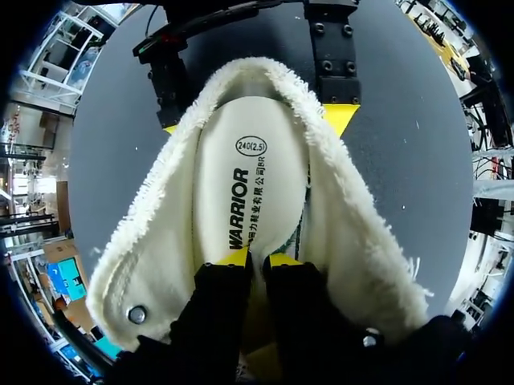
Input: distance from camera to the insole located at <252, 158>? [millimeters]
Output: 96 millimeters
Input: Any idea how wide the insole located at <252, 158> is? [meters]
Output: 0.066 meters
